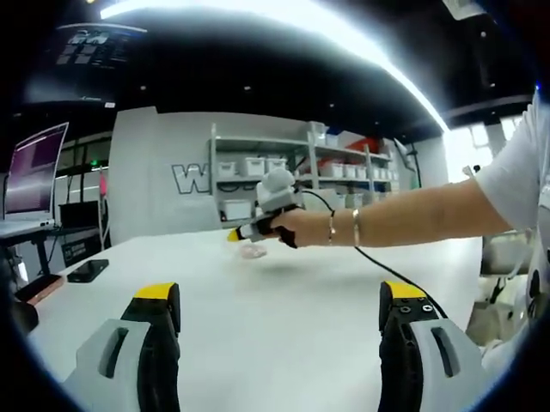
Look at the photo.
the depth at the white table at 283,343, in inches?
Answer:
5.2 inches
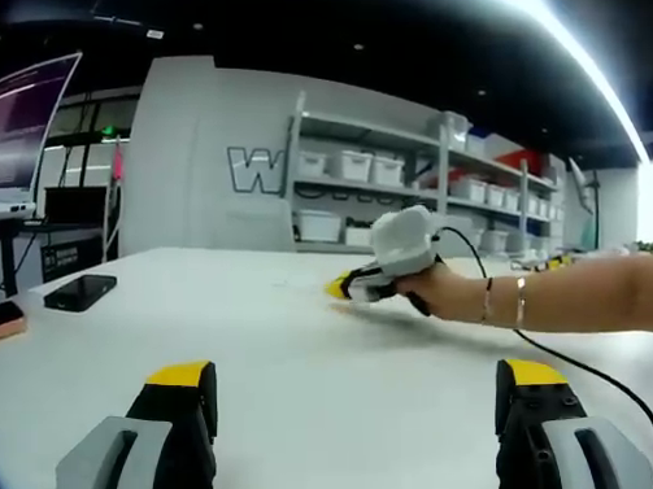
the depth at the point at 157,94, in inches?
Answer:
98.7 inches
